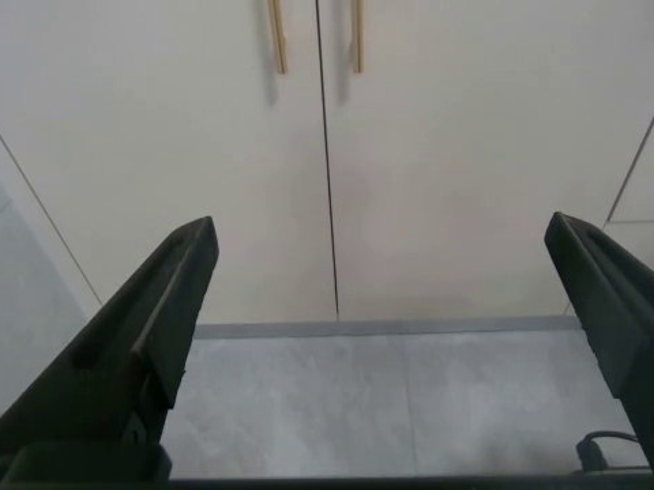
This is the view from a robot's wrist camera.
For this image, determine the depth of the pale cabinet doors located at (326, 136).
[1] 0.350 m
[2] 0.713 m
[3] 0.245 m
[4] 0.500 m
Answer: 4
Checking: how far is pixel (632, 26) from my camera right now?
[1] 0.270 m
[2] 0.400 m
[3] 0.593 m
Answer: 2
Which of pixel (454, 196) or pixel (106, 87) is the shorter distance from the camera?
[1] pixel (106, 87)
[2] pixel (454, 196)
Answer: 1
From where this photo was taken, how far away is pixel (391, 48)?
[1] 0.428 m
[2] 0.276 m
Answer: 1
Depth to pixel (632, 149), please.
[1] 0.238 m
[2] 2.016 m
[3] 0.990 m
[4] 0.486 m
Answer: 4
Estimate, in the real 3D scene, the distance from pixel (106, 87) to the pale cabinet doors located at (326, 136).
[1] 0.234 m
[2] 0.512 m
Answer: 1
